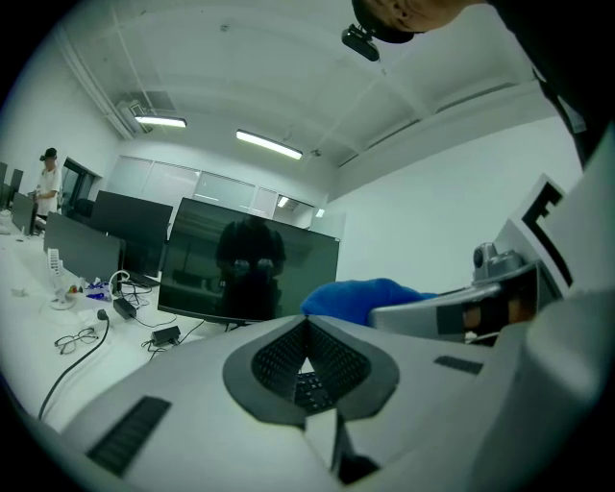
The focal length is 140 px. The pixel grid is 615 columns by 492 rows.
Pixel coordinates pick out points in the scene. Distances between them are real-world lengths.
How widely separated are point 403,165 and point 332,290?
7.977 feet

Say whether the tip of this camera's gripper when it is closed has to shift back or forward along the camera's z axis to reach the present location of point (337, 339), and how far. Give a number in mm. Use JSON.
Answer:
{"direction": "back", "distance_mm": 37}

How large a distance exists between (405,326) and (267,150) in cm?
363.4

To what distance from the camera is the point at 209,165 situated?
2409 mm

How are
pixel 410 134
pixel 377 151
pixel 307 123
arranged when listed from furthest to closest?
pixel 377 151 > pixel 307 123 > pixel 410 134

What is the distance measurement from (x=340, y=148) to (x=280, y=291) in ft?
11.60

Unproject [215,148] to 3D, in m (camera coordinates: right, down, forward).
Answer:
(-1.912, -2.035, 2.411)

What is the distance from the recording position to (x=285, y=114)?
1.98 meters

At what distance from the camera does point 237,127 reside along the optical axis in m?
2.49

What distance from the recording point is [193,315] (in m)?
0.35

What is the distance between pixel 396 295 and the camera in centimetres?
11.2

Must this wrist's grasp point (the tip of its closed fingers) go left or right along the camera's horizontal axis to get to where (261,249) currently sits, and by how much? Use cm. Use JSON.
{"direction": "left", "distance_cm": 15.8}

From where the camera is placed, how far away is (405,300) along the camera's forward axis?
109 mm

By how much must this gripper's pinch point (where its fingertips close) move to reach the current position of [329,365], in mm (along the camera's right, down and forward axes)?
(7, 26, -32)

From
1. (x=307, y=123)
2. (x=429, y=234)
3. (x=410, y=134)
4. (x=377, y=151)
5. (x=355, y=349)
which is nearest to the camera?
(x=355, y=349)

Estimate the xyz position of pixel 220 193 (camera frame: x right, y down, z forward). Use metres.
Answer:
(-1.722, -1.031, 2.555)

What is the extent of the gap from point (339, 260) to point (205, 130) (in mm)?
3927

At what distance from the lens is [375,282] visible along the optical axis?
0.408ft

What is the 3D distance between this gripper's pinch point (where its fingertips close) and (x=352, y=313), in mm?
33

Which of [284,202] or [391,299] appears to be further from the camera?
[284,202]

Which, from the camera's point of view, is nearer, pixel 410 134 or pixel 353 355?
pixel 353 355

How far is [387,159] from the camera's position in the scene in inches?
80.03

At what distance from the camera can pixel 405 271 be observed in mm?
1328

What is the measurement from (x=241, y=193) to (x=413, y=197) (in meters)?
2.93

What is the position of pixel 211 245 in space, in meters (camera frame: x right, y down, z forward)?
(-0.294, 0.001, 0.402)

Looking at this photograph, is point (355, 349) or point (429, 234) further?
point (429, 234)

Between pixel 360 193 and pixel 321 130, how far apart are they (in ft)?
4.56
